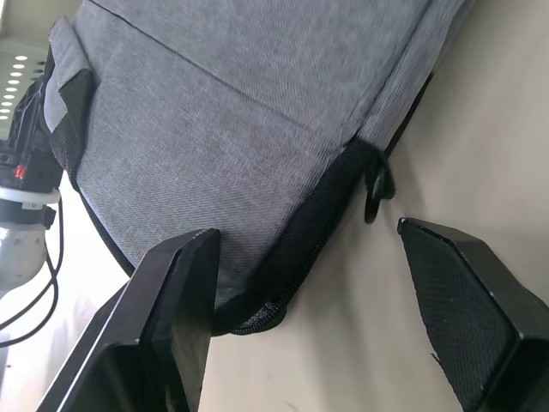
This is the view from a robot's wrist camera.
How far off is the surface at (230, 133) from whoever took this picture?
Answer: 0.107m
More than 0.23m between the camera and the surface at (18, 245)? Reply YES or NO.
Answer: YES
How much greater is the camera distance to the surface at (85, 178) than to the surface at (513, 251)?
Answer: 0.063m
